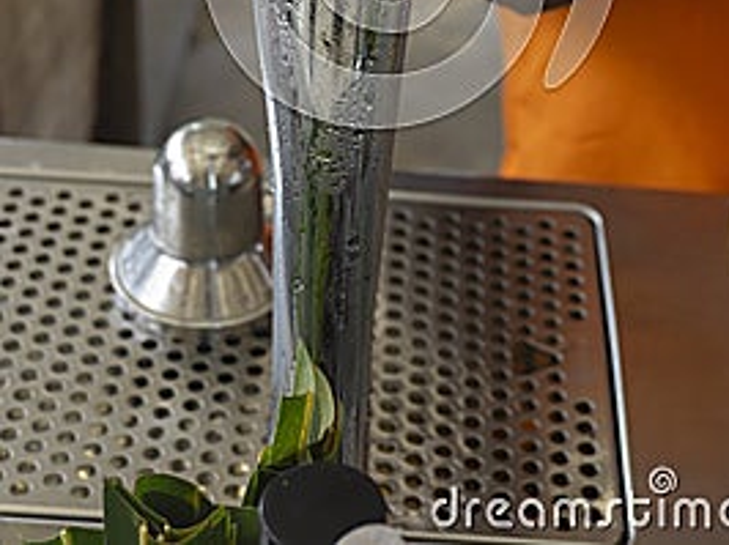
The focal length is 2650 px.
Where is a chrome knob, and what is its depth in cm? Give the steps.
Pixel: (198, 234)
Opposite edges: (184, 327), (220, 121)
Apparent span = sqrt((220 - 184)^2 + (327 - 121)^2) = 209 px
Actual span ≈ 7.1 cm
Distance from the camera = focal length * actual span / apparent span = 2650 * 7.1 / 209 = 90.0 cm
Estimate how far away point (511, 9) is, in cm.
90.9
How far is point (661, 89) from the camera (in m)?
1.153
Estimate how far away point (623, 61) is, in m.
1.154
